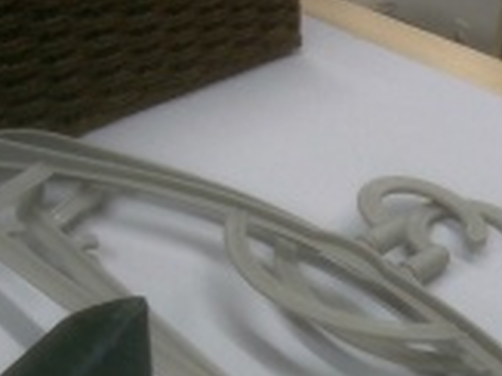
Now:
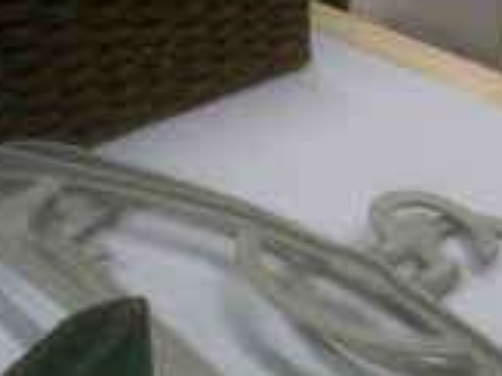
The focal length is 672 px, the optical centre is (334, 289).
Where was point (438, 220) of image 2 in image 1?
[428, 206]
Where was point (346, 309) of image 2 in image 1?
[335, 297]
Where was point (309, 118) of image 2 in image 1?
[299, 105]
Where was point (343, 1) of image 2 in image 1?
out of view
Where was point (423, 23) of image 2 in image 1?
[419, 7]
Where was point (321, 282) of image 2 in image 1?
[310, 269]
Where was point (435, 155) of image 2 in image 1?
[426, 141]
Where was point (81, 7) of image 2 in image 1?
out of view
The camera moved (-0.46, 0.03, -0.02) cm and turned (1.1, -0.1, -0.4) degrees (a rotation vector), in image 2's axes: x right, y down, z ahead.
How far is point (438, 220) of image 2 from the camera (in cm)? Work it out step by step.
Same point in image 1: (428, 206)
Lens distortion: small
With the camera's turn undone = (428, 206) rotated by (-1.1, 0.1, 0.4) degrees = (430, 220)
Disparity in x = 430 - 438 = -8 px, too small to triangulate
Depth by eye: about 34.4 cm
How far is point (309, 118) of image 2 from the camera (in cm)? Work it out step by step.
Same point in image 1: (299, 105)
Lens distortion: small
With the camera's turn undone = (299, 105) rotated by (-1.1, 0.1, 0.4) degrees = (302, 119)
Disparity in x = 302 - 309 = -7 px, too small to triangulate
Depth by eye: about 43.2 cm
